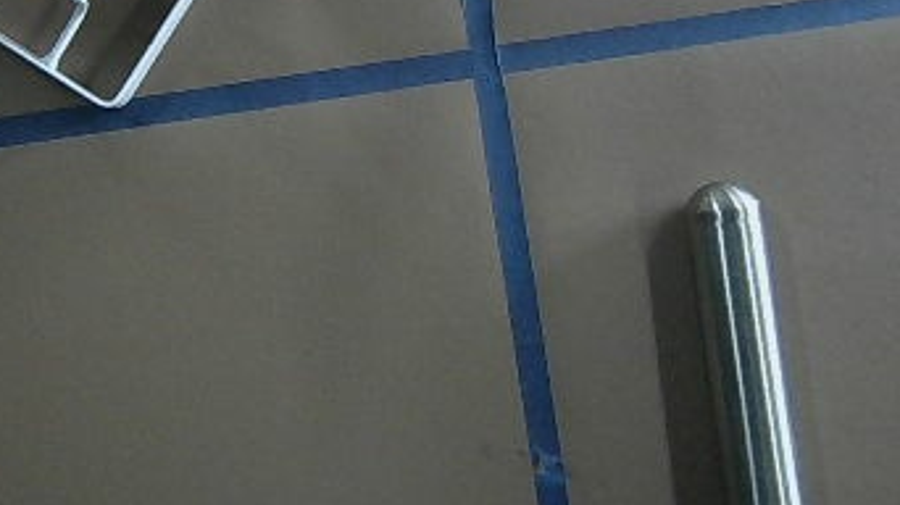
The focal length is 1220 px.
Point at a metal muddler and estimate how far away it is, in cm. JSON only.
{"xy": [725, 216], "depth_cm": 38.4}
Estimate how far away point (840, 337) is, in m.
0.400
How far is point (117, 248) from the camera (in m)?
0.400
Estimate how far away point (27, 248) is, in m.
0.399
